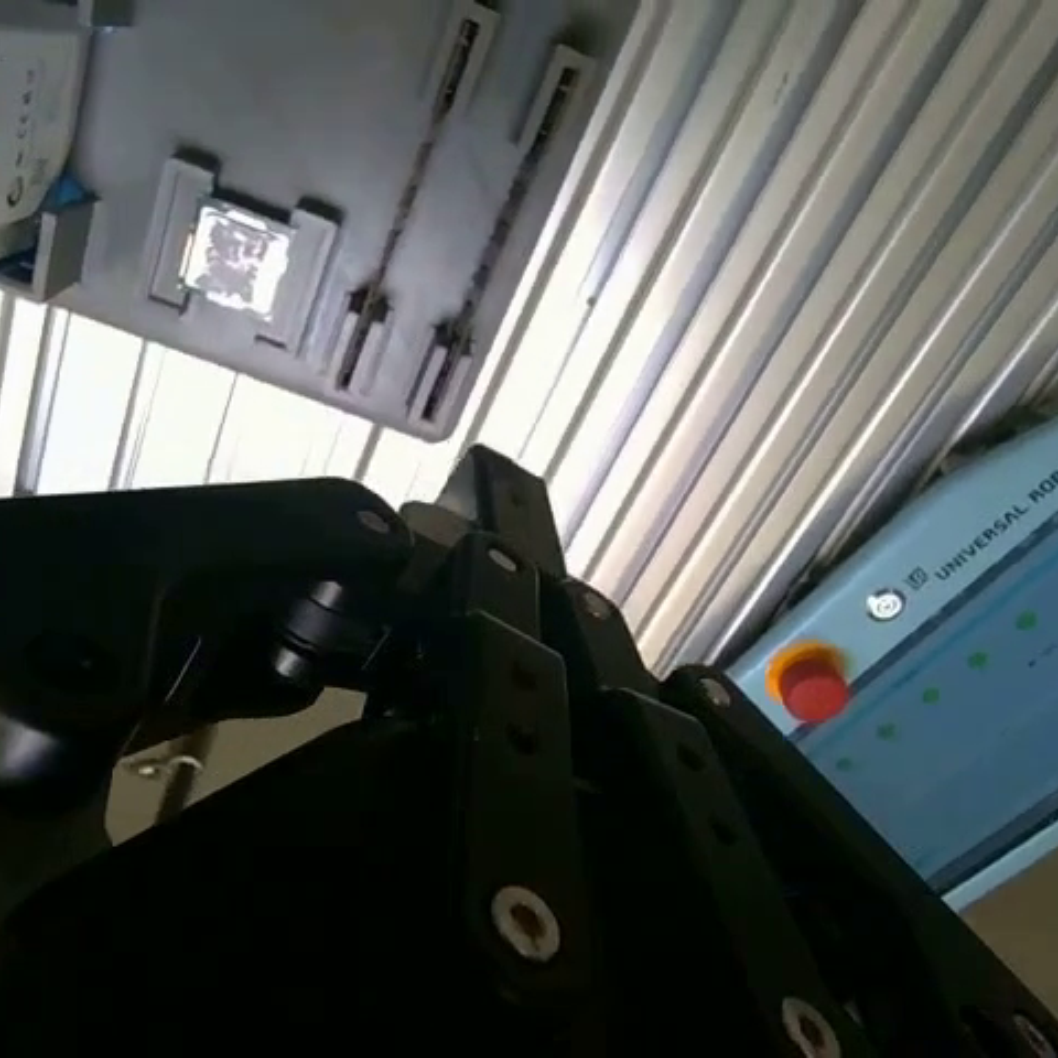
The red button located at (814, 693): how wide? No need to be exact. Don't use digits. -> Three centimetres.
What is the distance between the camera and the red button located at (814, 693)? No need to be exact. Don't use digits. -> Thirty-nine centimetres.
